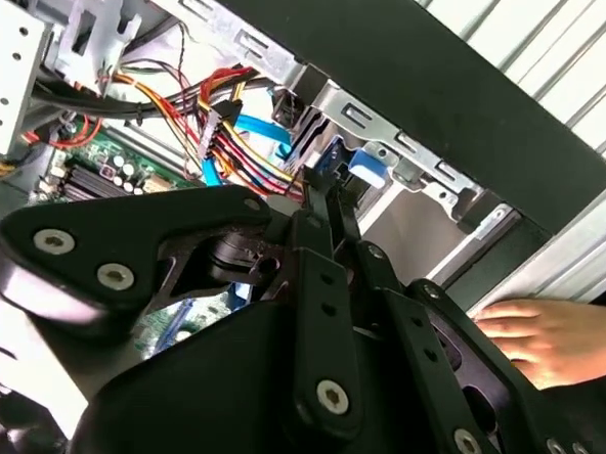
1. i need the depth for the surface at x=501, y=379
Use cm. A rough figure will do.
10
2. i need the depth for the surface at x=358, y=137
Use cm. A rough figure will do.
17
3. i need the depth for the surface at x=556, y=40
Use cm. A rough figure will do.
31
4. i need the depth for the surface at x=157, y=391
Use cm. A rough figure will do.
6
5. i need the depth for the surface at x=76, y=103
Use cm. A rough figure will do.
23
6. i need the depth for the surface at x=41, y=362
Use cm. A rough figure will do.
7
